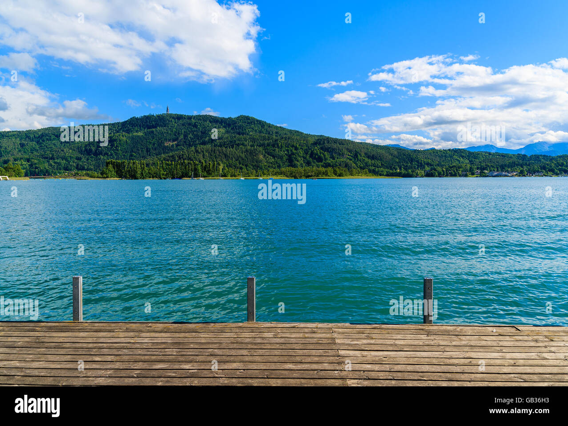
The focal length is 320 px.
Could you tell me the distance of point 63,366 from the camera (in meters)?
6.77

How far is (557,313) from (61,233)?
4325 centimetres

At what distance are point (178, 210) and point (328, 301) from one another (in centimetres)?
4742

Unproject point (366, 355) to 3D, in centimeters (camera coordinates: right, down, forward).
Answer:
(185, 322, 721)

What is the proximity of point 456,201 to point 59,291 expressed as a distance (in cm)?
8142

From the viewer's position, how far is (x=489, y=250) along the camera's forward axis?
28429 millimetres

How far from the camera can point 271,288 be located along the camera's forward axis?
19103mm

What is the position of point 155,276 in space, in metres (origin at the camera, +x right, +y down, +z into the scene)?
(-8.48, 4.18, 20.99)

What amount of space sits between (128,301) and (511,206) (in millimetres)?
73121

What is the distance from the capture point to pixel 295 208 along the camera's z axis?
210 feet

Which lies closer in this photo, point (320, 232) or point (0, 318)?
point (0, 318)

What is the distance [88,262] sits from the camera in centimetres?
2422

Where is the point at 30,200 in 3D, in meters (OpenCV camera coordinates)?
(-61.92, -3.08, 77.85)

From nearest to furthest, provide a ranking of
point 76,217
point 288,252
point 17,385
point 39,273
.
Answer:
point 17,385 < point 39,273 < point 288,252 < point 76,217

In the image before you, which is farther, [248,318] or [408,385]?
[248,318]

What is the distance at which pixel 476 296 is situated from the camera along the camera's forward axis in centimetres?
1775

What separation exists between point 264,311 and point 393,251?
628 inches

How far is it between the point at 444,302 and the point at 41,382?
17220 millimetres

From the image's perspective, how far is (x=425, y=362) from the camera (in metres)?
6.93

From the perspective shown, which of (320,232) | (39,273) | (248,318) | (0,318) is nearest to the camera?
(248,318)

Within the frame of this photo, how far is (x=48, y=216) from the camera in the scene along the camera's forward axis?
49110mm

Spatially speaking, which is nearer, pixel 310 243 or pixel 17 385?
pixel 17 385

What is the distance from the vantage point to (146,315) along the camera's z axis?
1528cm
